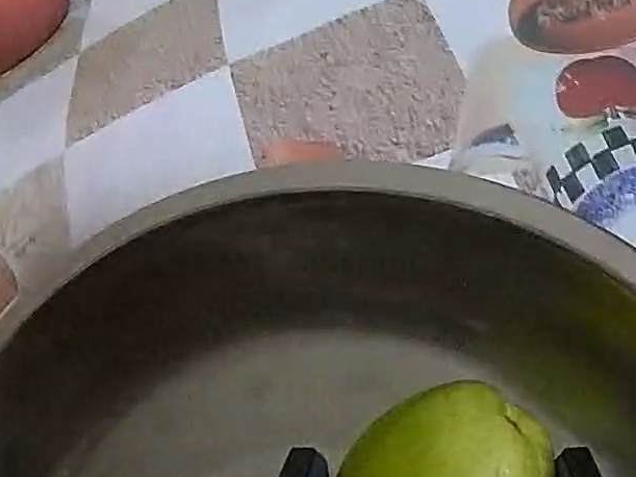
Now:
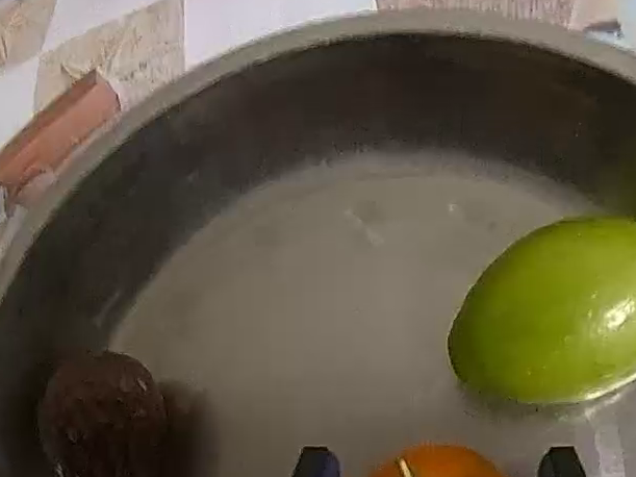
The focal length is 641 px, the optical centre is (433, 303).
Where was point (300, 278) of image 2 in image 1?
[201, 468]
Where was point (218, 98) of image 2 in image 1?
[88, 291]
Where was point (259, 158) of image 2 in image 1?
[144, 345]
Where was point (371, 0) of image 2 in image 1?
[243, 142]
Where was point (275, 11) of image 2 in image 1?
[150, 167]
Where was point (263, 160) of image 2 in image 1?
[148, 346]
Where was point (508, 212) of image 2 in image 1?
[403, 377]
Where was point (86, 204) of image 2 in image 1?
out of view
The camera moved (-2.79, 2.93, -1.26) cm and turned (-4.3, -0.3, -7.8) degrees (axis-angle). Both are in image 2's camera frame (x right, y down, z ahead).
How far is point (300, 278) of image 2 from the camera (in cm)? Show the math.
Match in image 1: (201, 468)
Lens distortion: too large to triangulate
Depth: about 17.0 cm
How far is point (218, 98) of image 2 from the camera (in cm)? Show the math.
Match in image 1: (88, 291)
Lens distortion: too large to triangulate
Depth: about 15.9 cm
